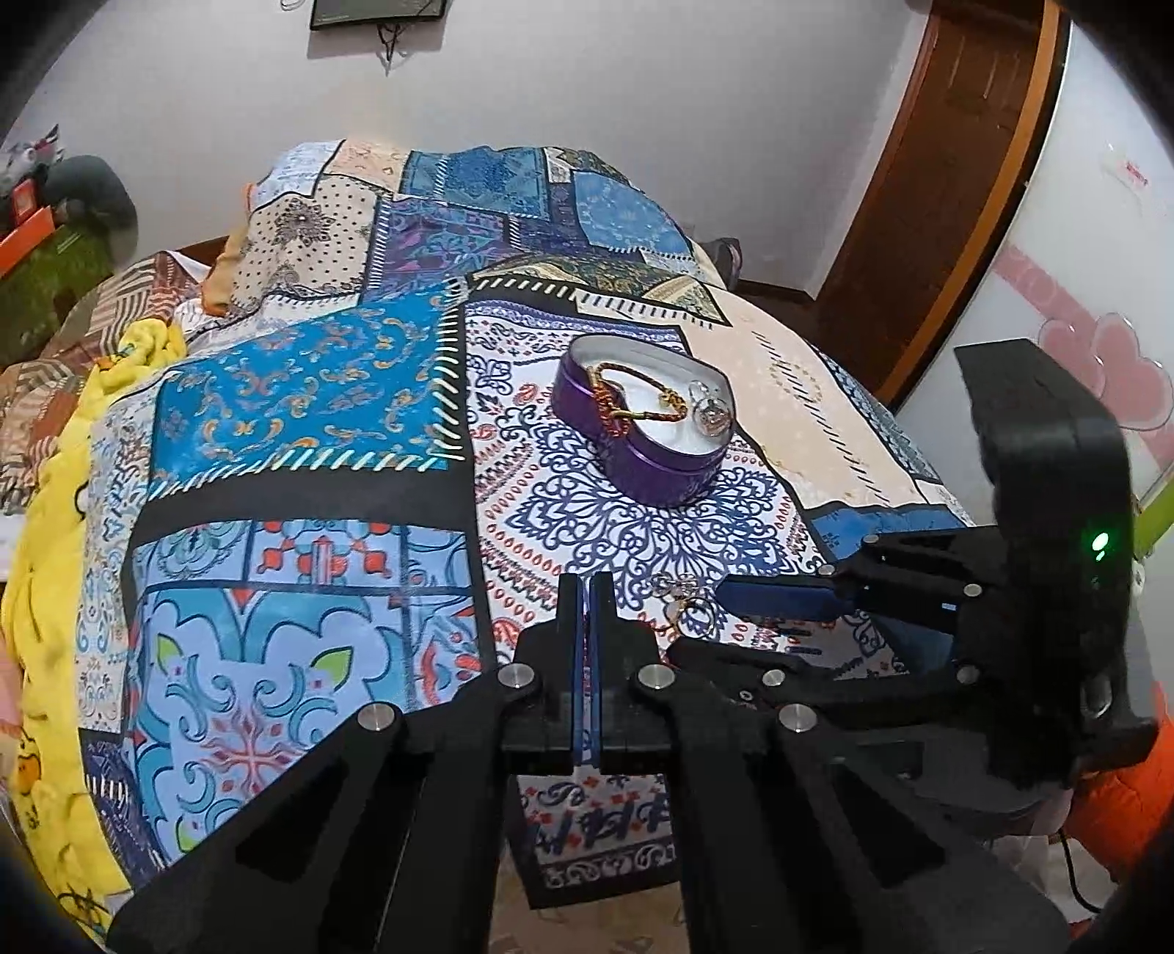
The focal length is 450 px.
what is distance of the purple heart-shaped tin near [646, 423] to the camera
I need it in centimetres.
About 21.1 centimetres from the camera.
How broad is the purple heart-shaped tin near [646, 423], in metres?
My estimate is 0.092 metres.
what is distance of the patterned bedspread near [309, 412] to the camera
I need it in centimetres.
About 20.7 centimetres.
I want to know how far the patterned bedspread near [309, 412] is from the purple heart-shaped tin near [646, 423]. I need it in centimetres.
About 17.7 centimetres, straight-line.
